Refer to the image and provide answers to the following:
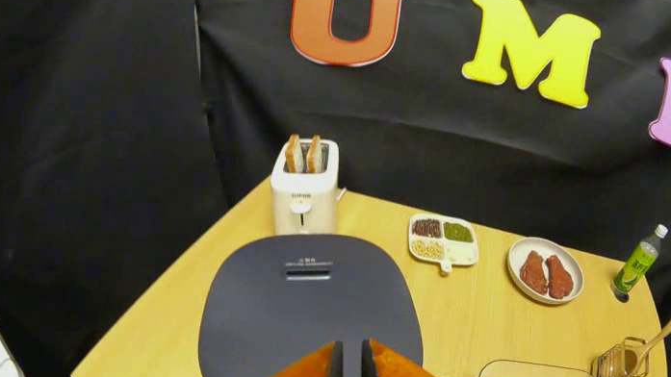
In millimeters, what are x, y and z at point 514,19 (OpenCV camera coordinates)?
(392, -457, 514)

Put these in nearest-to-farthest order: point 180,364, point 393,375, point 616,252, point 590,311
point 393,375 → point 180,364 → point 590,311 → point 616,252

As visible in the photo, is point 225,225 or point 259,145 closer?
point 225,225

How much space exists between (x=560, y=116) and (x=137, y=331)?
39.56 inches

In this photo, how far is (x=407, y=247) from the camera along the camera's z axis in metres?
0.587

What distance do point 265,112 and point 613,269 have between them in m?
1.042

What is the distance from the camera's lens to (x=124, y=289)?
29.67 inches

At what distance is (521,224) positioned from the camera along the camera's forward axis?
73.8cm

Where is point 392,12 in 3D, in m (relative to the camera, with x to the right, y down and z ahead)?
(0.120, -0.473, 0.599)

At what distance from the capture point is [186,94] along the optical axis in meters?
0.763

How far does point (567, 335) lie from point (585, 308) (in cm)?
10.1

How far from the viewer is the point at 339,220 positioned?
0.654 metres

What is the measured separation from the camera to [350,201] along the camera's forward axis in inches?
28.40

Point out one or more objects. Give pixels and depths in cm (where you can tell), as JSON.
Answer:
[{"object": "toaster", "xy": [305, 196], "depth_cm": 50.2}, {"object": "light wooden spoon", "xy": [661, 338]}, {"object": "table", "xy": [478, 326], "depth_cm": 41.3}, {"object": "rice cooker", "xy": [310, 312], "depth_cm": 26.1}, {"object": "chopstick holder", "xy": [618, 366]}]

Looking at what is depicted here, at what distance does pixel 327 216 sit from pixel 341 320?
0.296 meters

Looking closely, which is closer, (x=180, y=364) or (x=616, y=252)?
(x=180, y=364)

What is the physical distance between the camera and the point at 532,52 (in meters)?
0.538

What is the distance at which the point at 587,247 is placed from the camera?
0.666m
